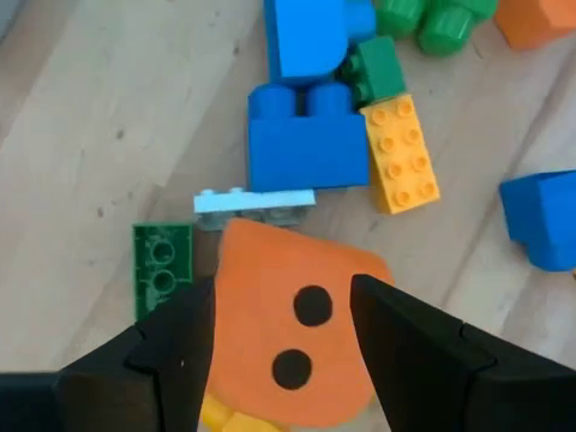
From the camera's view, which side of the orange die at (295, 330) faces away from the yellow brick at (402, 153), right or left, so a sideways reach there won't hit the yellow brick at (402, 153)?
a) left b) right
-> a
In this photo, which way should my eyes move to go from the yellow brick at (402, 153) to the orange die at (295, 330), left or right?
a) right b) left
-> b
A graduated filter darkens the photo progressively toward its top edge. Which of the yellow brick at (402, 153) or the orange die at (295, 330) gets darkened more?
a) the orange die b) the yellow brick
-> b
